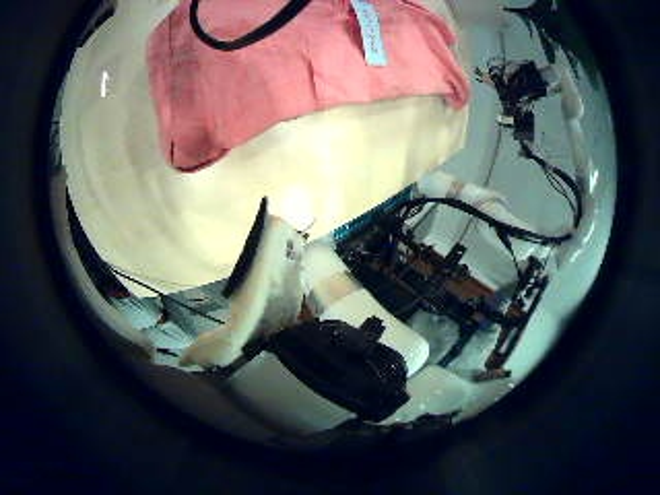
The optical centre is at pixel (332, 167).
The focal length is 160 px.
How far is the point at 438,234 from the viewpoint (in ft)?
4.415

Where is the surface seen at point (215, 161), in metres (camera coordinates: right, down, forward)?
(-0.102, -0.005, 0.117)

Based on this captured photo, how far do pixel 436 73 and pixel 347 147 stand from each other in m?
0.268

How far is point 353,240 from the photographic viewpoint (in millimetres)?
423

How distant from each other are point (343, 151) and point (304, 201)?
98mm

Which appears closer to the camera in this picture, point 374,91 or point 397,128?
point 374,91

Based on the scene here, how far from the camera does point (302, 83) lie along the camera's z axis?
140 millimetres

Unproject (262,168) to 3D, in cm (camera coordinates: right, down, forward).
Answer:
(-8.7, 0.1, 18.5)

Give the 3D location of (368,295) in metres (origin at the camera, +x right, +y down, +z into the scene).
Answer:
(0.055, 0.200, 0.194)

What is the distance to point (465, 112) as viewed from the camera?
518 millimetres

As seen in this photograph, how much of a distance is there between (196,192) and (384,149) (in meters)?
0.310

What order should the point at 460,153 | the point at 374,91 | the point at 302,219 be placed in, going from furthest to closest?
the point at 460,153, the point at 302,219, the point at 374,91

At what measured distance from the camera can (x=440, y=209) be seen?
1.269 meters

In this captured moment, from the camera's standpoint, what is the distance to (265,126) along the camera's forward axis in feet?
0.439

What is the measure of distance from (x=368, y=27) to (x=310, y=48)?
86mm

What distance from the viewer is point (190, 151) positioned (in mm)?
103

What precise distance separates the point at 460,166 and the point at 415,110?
1.090 metres

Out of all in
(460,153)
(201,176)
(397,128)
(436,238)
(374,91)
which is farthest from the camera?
(436,238)

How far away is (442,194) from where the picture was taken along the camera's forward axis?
0.422 meters

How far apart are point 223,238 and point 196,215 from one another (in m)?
0.052

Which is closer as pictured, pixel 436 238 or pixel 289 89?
pixel 289 89

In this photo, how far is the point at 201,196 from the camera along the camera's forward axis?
5.93 inches

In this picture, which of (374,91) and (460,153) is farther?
(460,153)
